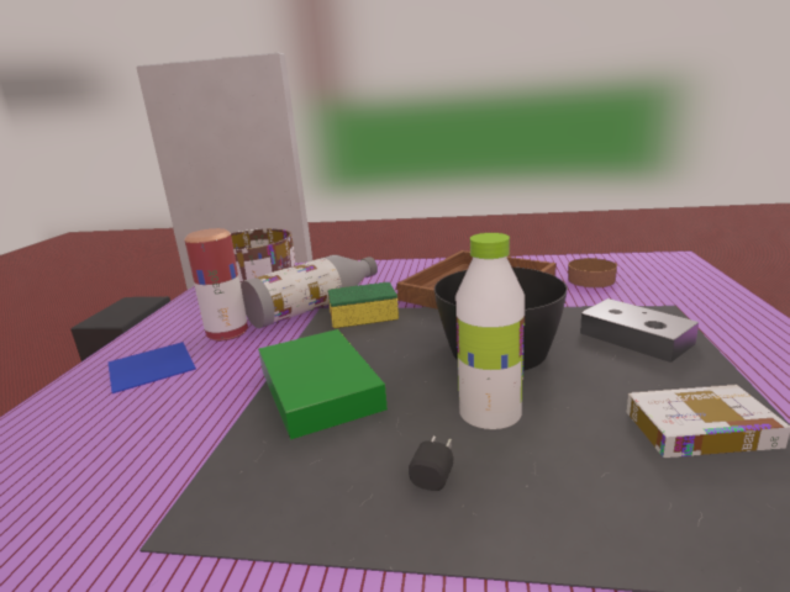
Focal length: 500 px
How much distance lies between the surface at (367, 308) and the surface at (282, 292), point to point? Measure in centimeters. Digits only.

11.2

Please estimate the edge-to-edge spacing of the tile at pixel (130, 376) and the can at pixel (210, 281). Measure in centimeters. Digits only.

2.7

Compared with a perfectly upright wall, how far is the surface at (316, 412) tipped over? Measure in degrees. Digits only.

0

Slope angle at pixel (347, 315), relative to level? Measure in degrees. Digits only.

90

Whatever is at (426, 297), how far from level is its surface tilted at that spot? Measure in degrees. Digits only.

90

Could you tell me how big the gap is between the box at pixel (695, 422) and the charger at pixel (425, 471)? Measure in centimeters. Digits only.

15.5

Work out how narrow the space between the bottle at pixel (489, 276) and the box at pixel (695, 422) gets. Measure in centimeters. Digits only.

8.7

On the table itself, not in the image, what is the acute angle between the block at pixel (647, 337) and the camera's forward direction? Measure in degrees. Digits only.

37

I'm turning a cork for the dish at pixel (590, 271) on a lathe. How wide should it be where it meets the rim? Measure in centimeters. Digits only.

6.5

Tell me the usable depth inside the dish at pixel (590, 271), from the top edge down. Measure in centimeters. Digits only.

2.2

